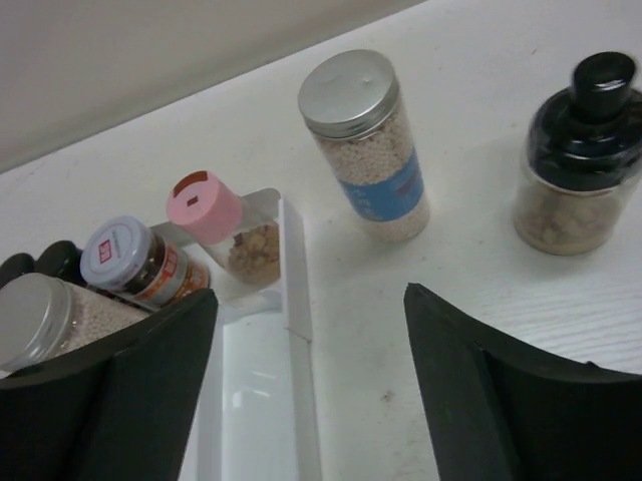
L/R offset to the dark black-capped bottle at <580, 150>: right: 136mm
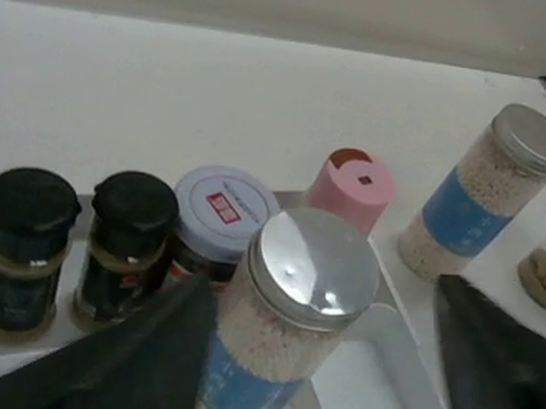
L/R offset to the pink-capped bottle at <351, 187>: right: 10mm
